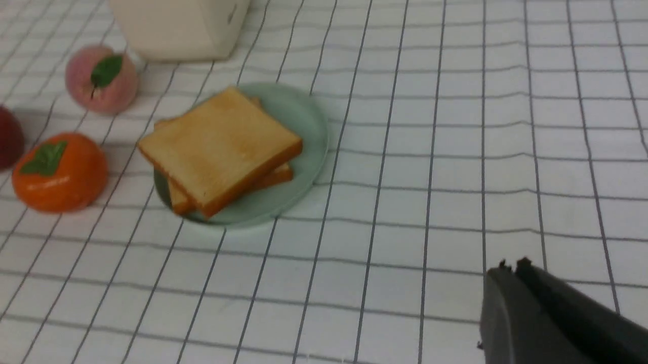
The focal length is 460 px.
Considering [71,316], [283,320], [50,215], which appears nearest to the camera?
[283,320]

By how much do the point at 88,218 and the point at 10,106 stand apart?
264mm

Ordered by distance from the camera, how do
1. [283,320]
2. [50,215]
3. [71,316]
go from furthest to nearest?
[50,215]
[71,316]
[283,320]

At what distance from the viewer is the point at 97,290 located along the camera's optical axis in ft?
1.42

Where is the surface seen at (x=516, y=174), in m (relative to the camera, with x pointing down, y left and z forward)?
(-0.015, -0.169, 0.427)

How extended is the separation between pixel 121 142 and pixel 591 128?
50.7cm

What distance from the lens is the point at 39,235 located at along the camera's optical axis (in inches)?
19.04

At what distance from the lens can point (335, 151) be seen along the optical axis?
47.9cm

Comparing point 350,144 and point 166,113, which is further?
point 166,113

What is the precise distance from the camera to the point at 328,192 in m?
0.45

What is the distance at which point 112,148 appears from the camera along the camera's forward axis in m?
0.54

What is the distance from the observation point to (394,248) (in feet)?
1.32

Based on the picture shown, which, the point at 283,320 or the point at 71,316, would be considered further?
the point at 71,316

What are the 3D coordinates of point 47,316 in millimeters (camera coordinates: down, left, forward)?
(116, 264, 425)

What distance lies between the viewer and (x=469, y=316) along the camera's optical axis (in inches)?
14.06

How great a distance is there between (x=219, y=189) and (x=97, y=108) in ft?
0.77

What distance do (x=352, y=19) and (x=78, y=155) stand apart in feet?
1.20

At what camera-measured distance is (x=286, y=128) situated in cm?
50.8

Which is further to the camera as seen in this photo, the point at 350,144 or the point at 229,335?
the point at 350,144

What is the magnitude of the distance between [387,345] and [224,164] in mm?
218

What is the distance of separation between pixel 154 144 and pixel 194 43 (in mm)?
169

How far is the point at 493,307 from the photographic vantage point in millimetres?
97

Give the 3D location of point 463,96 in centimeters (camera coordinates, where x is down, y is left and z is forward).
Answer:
(-10.1, -14.0, 49.4)
